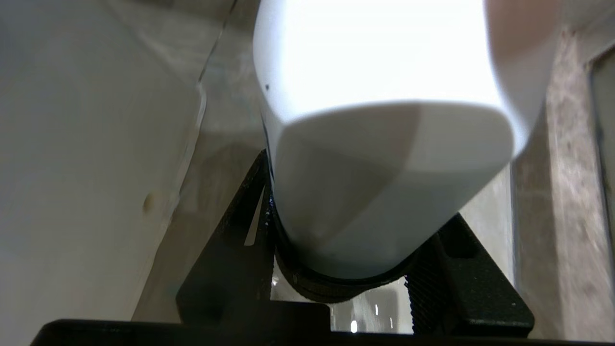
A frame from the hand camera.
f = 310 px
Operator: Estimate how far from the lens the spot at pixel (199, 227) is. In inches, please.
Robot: 10.7in
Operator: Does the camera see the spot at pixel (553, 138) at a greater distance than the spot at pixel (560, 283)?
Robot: yes
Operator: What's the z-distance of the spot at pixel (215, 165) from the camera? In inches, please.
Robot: 11.6in
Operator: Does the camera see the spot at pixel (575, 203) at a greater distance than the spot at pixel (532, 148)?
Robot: no
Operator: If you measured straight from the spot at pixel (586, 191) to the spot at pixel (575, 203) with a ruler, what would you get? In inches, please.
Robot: 0.7in
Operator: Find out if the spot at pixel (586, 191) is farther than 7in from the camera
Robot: yes
